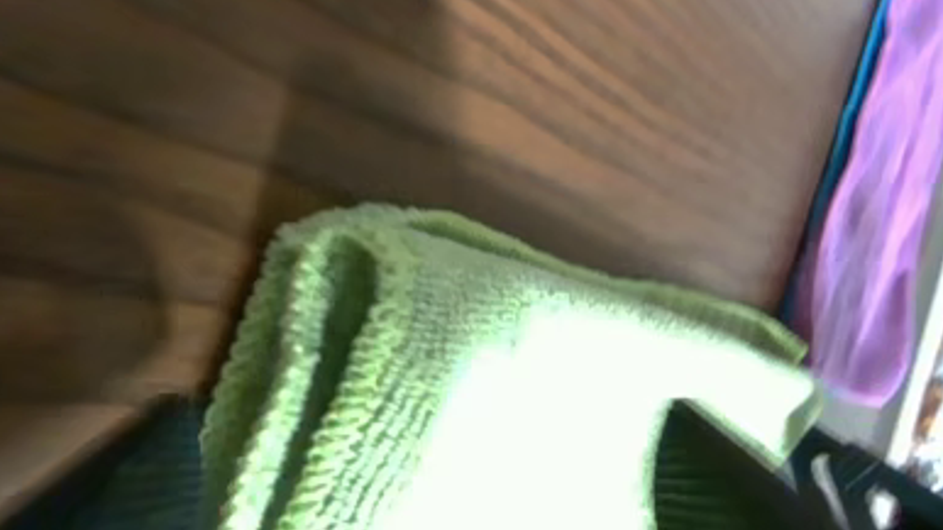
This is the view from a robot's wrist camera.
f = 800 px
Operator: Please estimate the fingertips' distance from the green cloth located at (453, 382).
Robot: Looks like 3cm.
